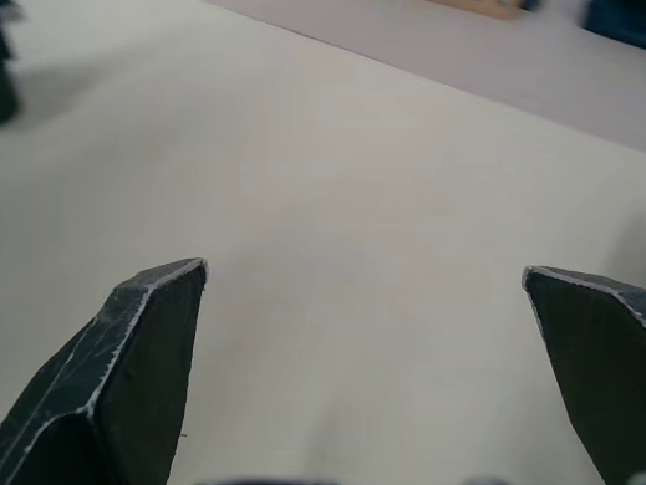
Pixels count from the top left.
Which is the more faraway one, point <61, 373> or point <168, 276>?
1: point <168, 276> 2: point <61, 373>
1
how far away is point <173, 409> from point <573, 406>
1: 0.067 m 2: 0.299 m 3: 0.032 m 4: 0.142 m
1
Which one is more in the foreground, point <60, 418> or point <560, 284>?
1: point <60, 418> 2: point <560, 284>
1
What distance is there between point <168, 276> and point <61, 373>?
0.024 m
